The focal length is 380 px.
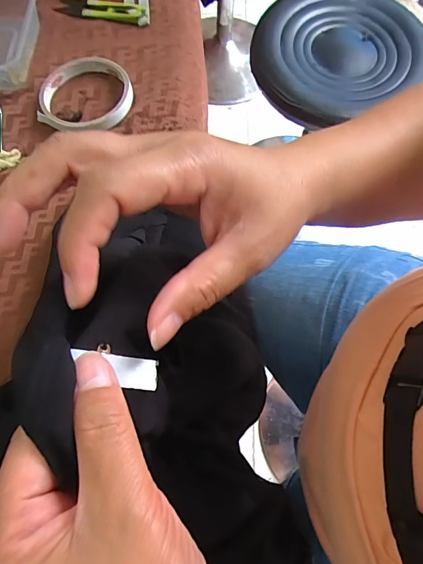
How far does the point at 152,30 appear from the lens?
15.75 inches

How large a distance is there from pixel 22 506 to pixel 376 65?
2.640 ft

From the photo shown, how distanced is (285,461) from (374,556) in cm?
71.9

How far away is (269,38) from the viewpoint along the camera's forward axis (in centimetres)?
68.6

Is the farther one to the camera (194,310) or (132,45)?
(132,45)

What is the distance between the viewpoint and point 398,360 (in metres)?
0.256

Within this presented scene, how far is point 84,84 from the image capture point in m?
0.374

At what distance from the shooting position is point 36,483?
0.126m

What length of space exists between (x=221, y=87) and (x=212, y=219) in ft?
4.089

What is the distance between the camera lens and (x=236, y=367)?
11.45 inches

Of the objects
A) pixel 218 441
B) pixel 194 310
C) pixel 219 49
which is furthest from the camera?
pixel 219 49

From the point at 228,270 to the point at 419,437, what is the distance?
0.156m

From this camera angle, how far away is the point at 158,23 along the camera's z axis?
404 mm

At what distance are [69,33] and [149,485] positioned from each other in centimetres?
44.0

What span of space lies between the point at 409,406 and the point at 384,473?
0.044 m

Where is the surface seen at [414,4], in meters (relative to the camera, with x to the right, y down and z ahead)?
(0.787, -1.074, 1.485)

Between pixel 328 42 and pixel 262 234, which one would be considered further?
pixel 328 42

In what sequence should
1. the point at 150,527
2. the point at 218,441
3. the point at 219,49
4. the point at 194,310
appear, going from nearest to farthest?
the point at 150,527
the point at 194,310
the point at 218,441
the point at 219,49

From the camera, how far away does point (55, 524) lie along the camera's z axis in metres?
0.120

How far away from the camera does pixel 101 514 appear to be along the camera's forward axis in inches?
4.58

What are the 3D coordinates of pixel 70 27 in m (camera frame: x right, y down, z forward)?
(-0.147, -0.265, 0.399)

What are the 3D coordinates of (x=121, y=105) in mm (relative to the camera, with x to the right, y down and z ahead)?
(-81, -159, 345)

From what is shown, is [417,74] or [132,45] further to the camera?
[417,74]
